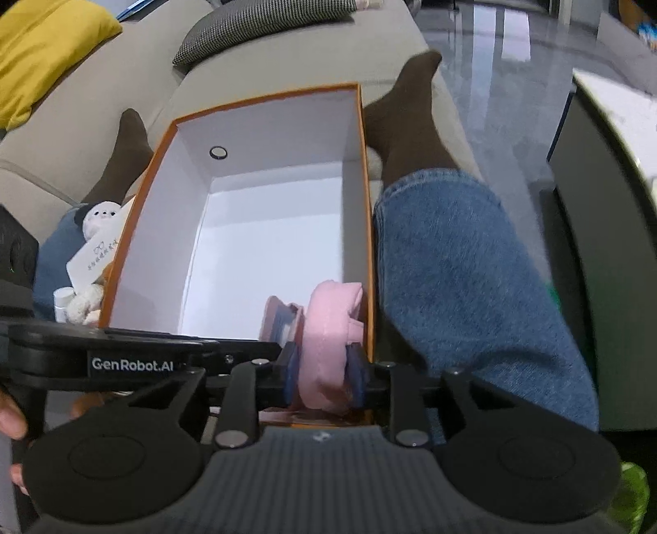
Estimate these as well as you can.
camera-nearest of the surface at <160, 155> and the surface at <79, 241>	The surface at <160, 155>.
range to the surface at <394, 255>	8.9 inches.
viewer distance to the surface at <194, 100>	21.2 inches.
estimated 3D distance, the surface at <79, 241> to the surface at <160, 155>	8.6 inches.
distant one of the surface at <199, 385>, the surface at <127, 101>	The surface at <127, 101>.
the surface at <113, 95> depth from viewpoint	18.2 inches.
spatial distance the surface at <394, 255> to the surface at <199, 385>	6.9 inches.
